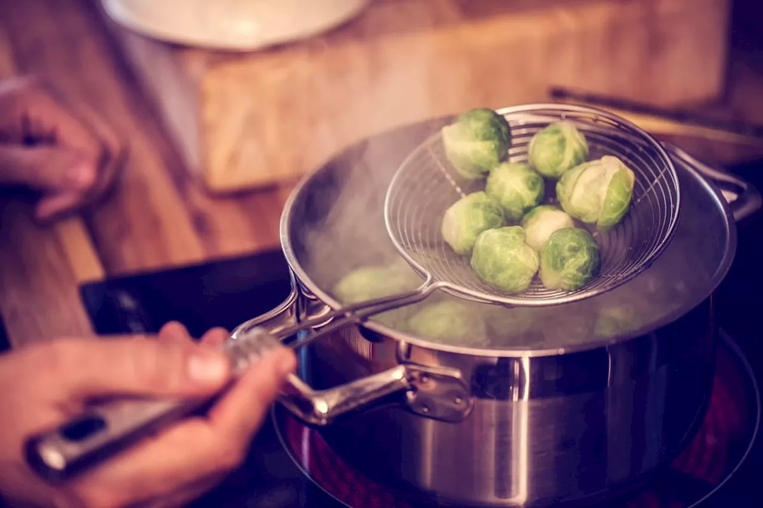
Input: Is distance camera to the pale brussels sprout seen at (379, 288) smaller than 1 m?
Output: yes
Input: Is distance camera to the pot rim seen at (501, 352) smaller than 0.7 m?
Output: yes
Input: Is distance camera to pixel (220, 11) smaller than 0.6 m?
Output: no
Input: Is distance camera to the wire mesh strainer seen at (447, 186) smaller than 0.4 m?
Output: no
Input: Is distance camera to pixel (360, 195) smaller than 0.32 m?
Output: no
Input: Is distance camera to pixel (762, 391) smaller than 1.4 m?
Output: yes
